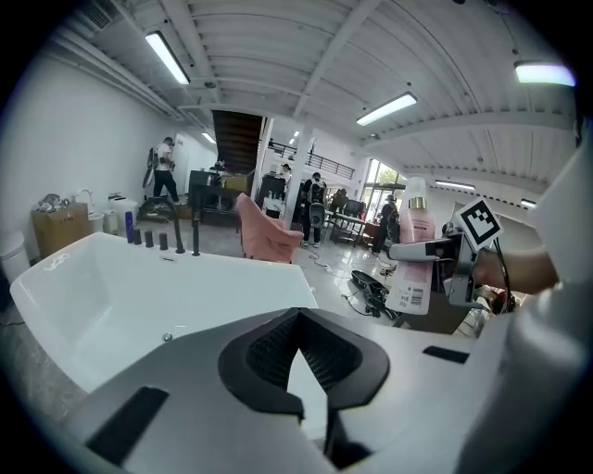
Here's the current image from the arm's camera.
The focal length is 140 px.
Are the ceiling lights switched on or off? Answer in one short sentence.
The ceiling lights are switched on.
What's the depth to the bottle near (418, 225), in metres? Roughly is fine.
Roughly 0.2 metres.
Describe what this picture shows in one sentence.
A wide fisheye view shows a gripper near a white bathtub in a large, bright room, with a pink bottle held on the right and several people and a pink armchair in the background.
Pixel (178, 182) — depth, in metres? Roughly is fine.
Roughly 3.6 metres.
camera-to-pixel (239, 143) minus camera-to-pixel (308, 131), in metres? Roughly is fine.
Roughly 0.7 metres.
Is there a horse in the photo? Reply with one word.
No
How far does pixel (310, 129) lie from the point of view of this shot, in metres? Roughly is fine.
Roughly 2.8 metres.
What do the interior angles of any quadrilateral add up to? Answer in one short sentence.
They add up to 360 degrees.
